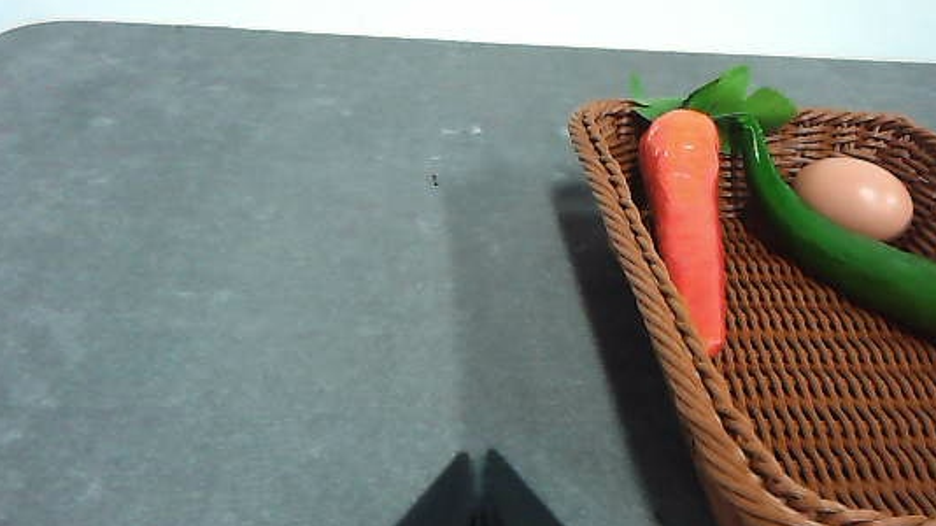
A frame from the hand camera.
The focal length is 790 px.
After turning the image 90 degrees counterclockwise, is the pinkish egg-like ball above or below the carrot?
Above.
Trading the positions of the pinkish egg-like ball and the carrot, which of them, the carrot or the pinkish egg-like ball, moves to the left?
The pinkish egg-like ball.
